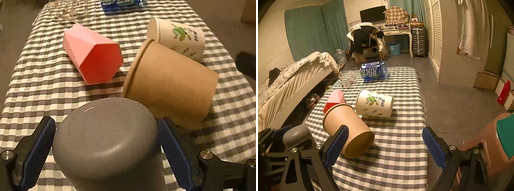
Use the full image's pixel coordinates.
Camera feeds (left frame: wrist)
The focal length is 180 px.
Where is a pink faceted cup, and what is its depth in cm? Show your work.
Pixel: (92, 57)
Edges: (74, 64), (112, 40)
Apparent size = sqrt((112 - 74)^2 + (64 - 40)^2) = 45 px
Real size: about 5.8 cm
Distance from the camera = focal length * real size / apparent size = 180 * 5.8 / 45 = 23.2 cm
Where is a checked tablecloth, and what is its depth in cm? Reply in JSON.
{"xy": [42, 84], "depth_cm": 26.7}
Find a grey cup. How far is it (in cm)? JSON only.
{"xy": [109, 159], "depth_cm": 7.6}
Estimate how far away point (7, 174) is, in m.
0.06
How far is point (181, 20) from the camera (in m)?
0.35
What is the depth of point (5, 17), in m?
1.67
